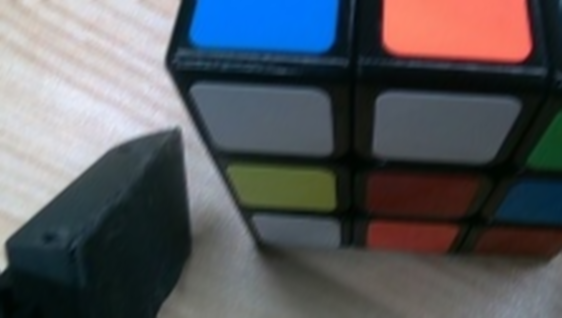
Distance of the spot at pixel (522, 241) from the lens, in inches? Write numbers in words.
Three inches
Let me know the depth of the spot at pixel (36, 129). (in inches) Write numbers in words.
Five inches
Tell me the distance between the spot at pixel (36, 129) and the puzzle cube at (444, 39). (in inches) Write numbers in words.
Four inches
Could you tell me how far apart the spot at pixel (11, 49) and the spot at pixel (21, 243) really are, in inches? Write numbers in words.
Three inches
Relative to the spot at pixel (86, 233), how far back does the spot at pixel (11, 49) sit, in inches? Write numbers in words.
Three inches
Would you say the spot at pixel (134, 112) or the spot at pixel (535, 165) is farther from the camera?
The spot at pixel (134, 112)
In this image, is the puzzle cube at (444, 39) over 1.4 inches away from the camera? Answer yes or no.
Yes
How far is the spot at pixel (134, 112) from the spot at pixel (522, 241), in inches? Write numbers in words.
Three inches
